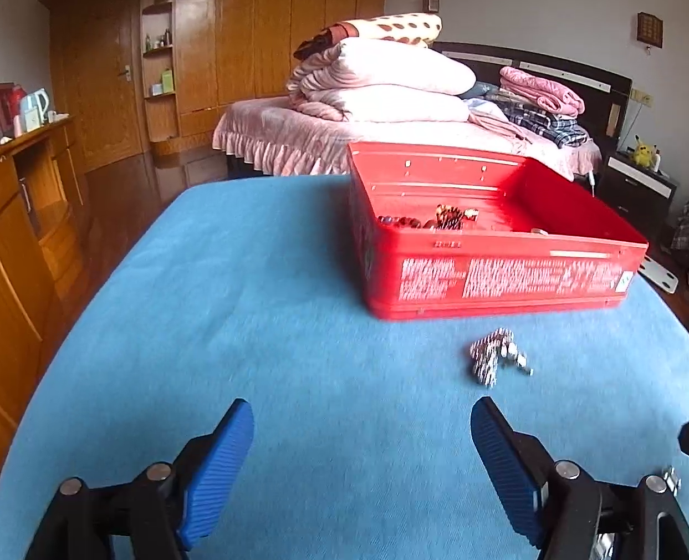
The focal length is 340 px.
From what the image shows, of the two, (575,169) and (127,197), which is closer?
(575,169)

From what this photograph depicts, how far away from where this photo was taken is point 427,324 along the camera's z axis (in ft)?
0.74

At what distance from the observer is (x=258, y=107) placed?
5.385 feet

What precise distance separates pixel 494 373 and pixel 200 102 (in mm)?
3433

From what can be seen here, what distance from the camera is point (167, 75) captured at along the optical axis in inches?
97.45

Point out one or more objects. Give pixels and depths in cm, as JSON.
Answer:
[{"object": "red box", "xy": [495, 276], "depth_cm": 21.0}]

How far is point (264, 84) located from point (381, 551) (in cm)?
362.0

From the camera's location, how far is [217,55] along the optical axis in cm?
254.8

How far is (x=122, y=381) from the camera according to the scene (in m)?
0.18

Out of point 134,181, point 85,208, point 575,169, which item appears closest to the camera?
point 575,169

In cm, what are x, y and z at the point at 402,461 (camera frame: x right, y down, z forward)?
(2.8, 8.7, 14.6)

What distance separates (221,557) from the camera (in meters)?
0.10

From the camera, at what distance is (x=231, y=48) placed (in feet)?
8.44

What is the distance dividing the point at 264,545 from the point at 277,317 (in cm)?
14.8

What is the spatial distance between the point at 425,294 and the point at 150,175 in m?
2.96

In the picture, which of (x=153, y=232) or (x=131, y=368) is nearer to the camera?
(x=131, y=368)

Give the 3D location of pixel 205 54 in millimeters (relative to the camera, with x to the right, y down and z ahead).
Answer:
(-1313, -2132, 2485)

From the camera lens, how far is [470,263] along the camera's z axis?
0.668ft
